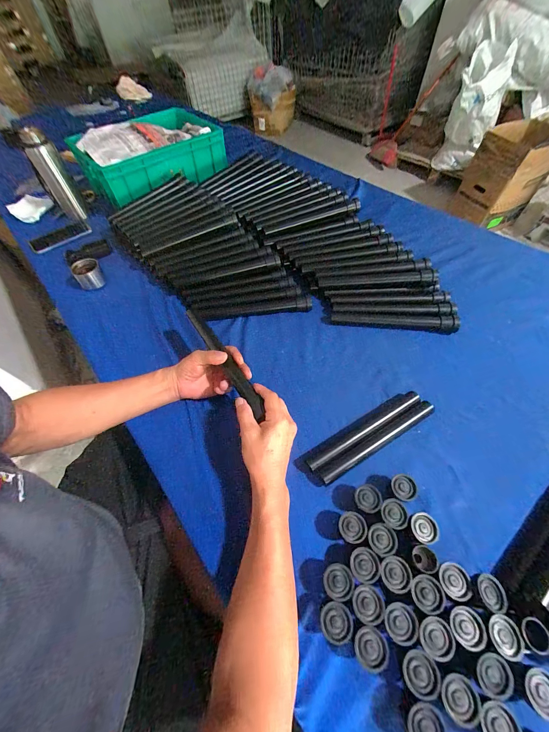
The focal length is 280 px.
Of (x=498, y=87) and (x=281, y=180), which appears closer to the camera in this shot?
(x=281, y=180)

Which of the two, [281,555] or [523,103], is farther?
[523,103]

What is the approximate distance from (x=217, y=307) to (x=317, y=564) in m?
0.492

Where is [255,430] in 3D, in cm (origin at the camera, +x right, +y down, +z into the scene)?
(-2.6, 8.9, 37.9)

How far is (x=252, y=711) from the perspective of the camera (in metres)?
0.251

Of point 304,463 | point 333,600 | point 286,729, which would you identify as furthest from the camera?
point 304,463

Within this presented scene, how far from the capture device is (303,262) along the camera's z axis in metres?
0.646

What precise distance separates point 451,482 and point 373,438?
4.97 inches

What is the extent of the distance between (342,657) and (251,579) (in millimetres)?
137

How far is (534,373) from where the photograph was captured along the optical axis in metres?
0.501

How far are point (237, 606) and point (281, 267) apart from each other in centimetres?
60.0

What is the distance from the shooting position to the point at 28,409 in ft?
1.243

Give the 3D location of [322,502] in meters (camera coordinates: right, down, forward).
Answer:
(0.070, 0.200, 0.405)

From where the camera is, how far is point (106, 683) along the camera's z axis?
8.89 inches

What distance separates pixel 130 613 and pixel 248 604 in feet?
0.431

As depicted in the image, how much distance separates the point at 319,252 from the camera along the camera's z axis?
0.656 metres

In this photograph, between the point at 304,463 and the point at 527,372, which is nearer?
the point at 304,463

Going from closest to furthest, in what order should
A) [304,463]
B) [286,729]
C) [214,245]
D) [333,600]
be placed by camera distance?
[286,729]
[333,600]
[304,463]
[214,245]

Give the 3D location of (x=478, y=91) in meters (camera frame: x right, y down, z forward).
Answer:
(1.267, -1.702, 1.714)

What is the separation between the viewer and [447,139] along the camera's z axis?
2061mm

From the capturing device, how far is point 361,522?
14.27 inches

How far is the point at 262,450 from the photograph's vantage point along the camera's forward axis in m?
0.364

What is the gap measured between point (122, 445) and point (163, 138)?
2.873 ft
